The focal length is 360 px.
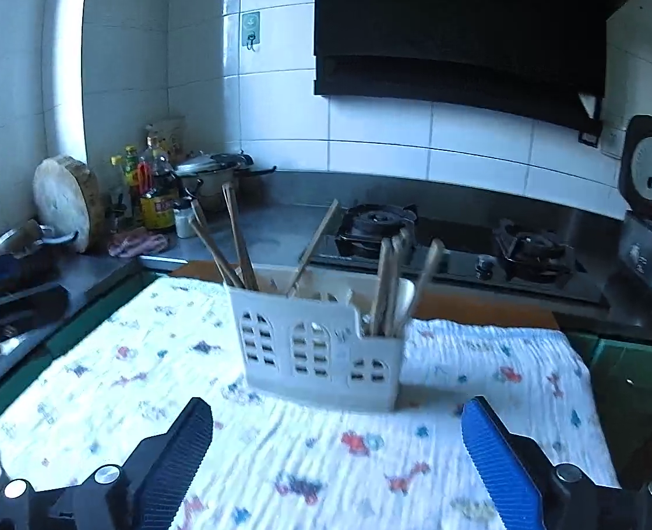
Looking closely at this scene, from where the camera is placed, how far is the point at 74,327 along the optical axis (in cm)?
66.6

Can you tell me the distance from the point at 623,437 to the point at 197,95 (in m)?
1.781

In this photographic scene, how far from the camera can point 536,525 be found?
5.4cm

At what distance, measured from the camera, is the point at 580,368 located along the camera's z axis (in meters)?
0.435

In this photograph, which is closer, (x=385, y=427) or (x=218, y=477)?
(x=218, y=477)

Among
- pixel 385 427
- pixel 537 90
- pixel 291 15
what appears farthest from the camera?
pixel 291 15

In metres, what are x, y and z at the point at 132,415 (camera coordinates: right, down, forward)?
(-0.238, 0.176, 0.363)

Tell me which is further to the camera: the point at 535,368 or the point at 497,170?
the point at 497,170

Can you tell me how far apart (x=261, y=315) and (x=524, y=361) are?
381 millimetres

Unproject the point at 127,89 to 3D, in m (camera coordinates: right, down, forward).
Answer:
(-0.679, -0.627, 0.999)

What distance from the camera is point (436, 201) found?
110.3 centimetres

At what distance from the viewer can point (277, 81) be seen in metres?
1.103

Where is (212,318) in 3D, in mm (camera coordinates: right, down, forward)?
(-186, 86, 566)

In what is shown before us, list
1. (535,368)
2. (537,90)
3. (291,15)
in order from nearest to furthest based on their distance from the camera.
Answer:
(535,368) → (537,90) → (291,15)

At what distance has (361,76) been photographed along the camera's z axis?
978 mm

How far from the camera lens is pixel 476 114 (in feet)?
3.205

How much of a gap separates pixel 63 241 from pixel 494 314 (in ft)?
3.271

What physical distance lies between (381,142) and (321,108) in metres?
0.228

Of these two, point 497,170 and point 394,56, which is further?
point 497,170

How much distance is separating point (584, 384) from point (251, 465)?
1.520 feet

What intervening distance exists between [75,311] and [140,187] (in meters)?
0.447

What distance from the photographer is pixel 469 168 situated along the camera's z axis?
1055 millimetres

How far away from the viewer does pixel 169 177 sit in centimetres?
98.0
